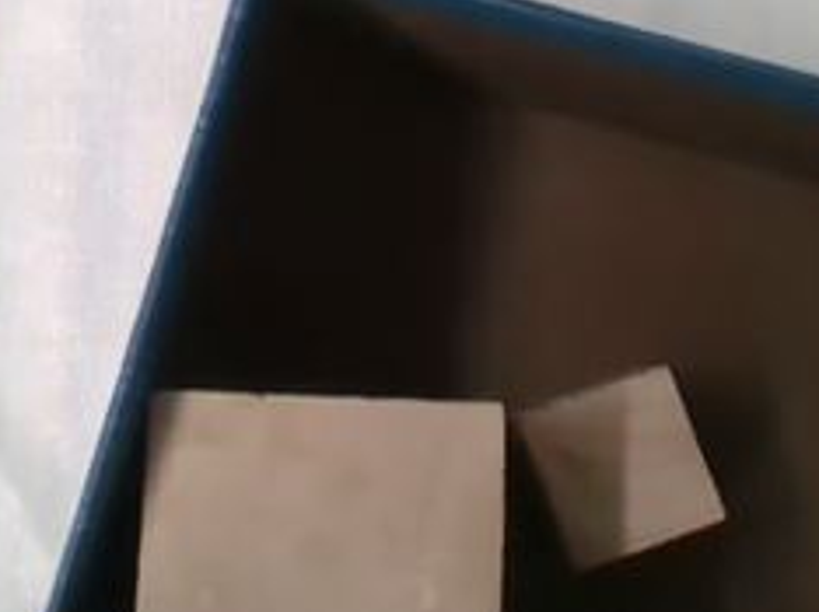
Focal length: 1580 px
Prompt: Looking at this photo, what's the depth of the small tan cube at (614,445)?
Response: About 11.5 inches.

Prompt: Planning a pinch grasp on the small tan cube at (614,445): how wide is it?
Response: About 1.2 inches.

